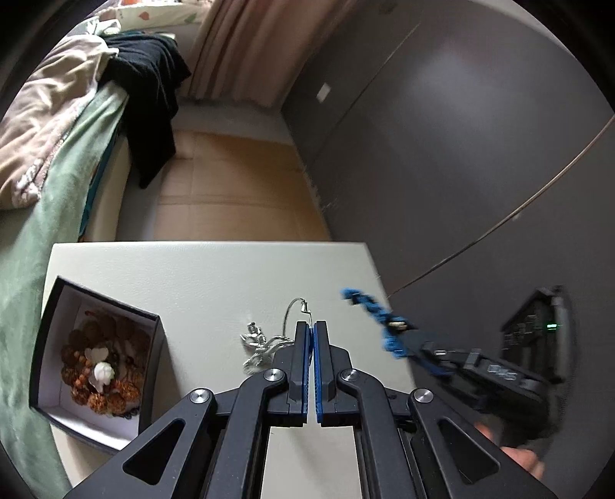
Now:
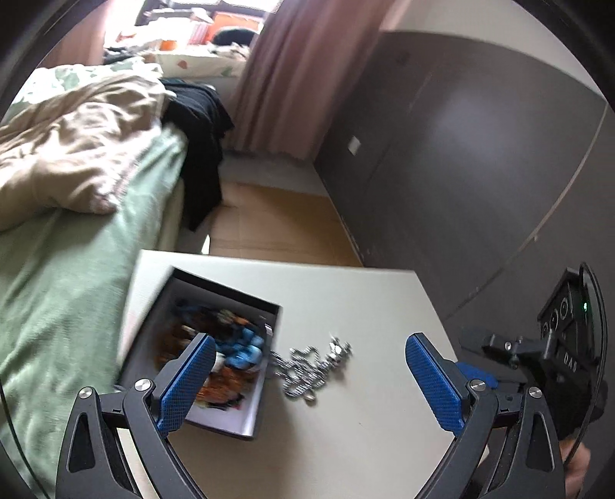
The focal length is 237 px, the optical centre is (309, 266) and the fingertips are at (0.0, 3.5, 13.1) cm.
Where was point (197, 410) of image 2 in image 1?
[105, 419]
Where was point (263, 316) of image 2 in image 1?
[149, 325]
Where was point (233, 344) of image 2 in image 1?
[124, 354]
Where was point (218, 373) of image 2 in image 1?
[110, 386]
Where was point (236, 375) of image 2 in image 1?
[129, 388]
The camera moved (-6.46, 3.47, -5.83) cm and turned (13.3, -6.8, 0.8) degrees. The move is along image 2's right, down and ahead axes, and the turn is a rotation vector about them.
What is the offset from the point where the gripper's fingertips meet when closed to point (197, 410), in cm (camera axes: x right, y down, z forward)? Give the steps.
In image 1: (105, 419)
Lens distortion: too large to triangulate
Depth ~ 15.6 cm
Right of the camera ~ -9.4 cm
Down from the camera ~ 12.2 cm
Offset = (right, down, depth) - fingertips = (-9.4, 12.2, 15.6) - (0.0, 3.5, 13.1) = (-9.4, 8.7, 2.5) cm
Between the fingers? no
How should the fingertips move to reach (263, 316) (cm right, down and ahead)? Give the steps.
In image 1: (149, 325)
Lens distortion: too large to triangulate
Depth ~ 19.6 cm
Right of the camera ~ -3.9 cm
Down from the camera ~ 4.3 cm
Offset = (right, down, depth) - fingertips = (-3.9, 4.3, 19.6) - (0.0, 3.5, 13.1) = (-3.9, 0.8, 6.5) cm
Between the fingers? no
